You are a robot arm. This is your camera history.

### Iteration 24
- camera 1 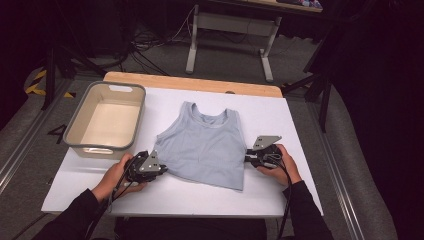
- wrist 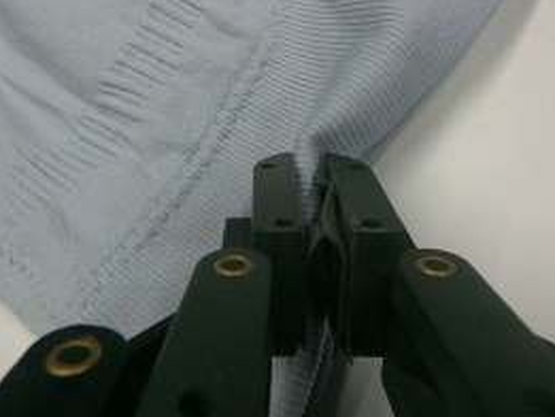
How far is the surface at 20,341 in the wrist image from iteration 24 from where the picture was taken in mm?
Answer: approx. 170 mm
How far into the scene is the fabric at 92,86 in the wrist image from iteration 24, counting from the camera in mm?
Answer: approx. 166 mm

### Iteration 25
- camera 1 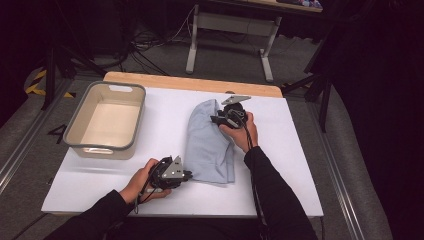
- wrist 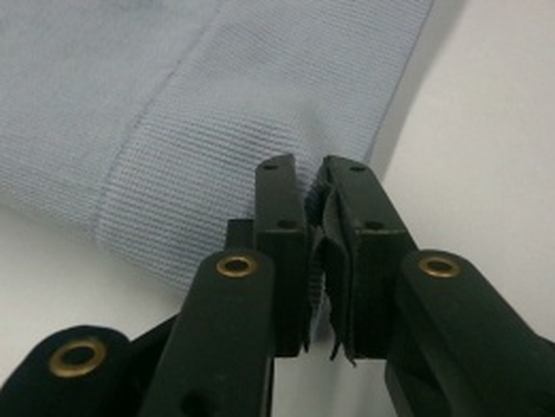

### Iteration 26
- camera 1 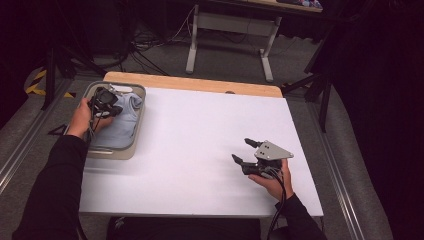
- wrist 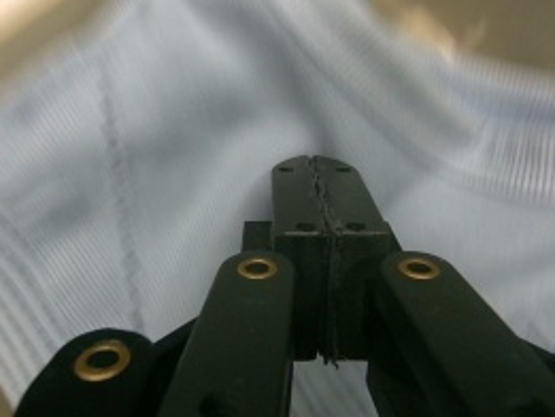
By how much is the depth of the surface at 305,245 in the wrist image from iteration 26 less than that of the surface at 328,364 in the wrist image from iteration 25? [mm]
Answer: 26 mm
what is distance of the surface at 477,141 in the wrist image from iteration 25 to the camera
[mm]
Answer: approx. 131 mm
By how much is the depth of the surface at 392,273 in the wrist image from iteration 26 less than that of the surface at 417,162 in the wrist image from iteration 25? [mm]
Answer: 55 mm
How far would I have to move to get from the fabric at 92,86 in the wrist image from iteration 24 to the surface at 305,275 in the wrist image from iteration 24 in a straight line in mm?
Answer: approx. 121 mm
